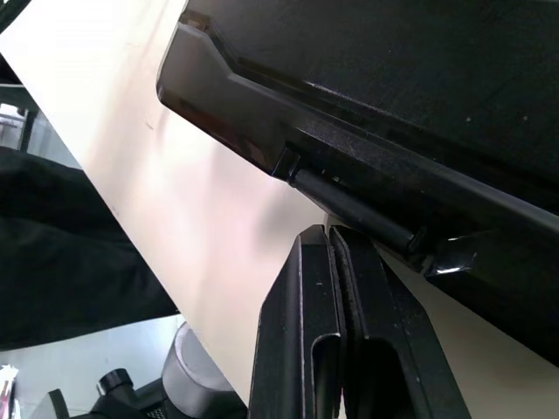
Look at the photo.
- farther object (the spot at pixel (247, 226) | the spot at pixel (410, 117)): the spot at pixel (247, 226)
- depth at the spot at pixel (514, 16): 6.4 centimetres
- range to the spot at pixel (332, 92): 7.7 centimetres
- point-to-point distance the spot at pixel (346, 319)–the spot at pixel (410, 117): 4.1 centimetres
